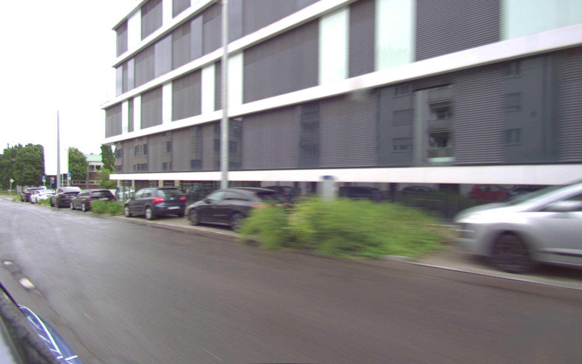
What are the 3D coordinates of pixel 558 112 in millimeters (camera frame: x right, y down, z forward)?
(7396, -1815, 8214)

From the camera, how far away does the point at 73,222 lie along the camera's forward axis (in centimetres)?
1370

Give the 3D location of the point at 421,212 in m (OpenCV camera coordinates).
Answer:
(3.53, 0.80, 7.90)

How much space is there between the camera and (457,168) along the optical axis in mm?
9624

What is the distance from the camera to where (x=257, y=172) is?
51.8 feet

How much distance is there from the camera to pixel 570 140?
8.14 metres

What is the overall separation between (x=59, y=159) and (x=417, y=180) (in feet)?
127

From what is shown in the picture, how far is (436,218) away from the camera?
7.55m

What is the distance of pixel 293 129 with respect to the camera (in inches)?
572

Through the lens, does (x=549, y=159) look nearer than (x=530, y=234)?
No

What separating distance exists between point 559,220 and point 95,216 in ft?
64.4

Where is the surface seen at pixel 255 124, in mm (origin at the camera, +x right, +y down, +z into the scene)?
(-1657, -2983, 16402)

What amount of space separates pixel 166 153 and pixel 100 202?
633cm

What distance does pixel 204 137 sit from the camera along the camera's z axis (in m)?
19.6

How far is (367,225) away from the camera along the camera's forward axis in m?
6.68

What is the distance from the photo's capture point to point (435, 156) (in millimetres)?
10648

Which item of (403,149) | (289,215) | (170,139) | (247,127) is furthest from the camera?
(170,139)

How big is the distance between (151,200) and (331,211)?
982 centimetres

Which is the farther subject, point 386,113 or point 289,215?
point 386,113

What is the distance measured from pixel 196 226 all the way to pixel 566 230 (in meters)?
10.2

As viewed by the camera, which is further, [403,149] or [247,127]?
[247,127]

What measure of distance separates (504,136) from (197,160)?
1682cm

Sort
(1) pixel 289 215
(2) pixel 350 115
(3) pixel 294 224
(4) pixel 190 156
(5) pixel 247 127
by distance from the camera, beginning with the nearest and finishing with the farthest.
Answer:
(3) pixel 294 224 → (1) pixel 289 215 → (2) pixel 350 115 → (5) pixel 247 127 → (4) pixel 190 156
